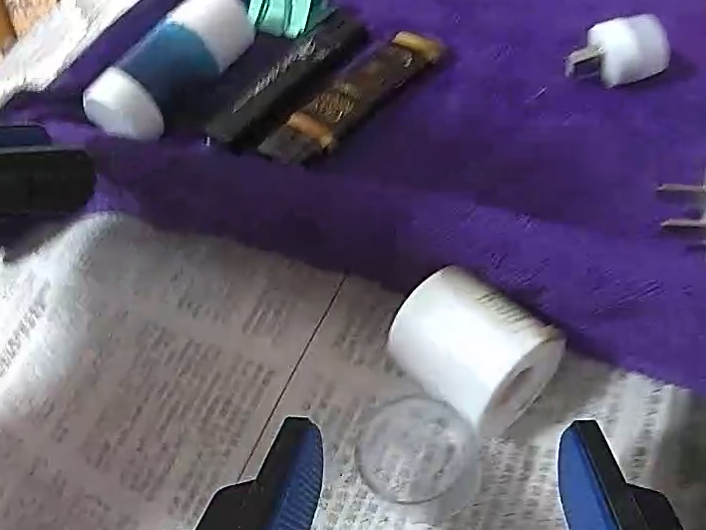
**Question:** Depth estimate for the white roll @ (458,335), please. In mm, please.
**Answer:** 134 mm.

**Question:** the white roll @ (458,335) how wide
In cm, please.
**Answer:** 3.8 cm.

